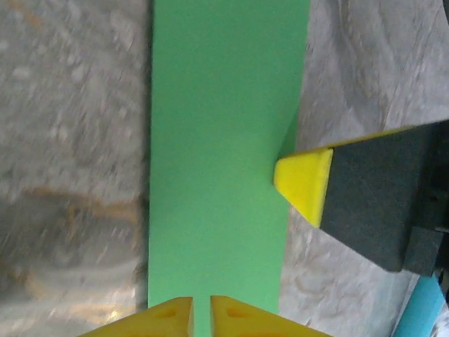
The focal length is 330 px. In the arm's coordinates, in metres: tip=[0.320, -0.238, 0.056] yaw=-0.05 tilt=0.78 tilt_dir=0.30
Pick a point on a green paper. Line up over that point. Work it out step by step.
Green paper: at (229, 48)
Spot straight below the gripper: (127, 269)
Error right in the image ≈ 0.050 m
Error up in the image ≈ 0.084 m
Image right, in the arm's axes = (cos(yaw), sin(yaw)) = (cos(-0.05), sin(-0.05)) = (0.999, -0.050)
Image up, in the arm's axes = (-sin(yaw), cos(yaw)) = (0.050, 0.999)
Move = error right × image right + error up × image up = 0.050 × (0.999, -0.050) + 0.084 × (0.050, 0.999) = (0.054, 0.081) m
Goal = tip + move = (0.320, -0.238) + (0.054, 0.081) = (0.374, -0.157) m
Distance to move = √(0.054² + 0.081²) = 0.097 m
Already lined up (within 0.02 m)? 0.097 ≥ 0.02, so no
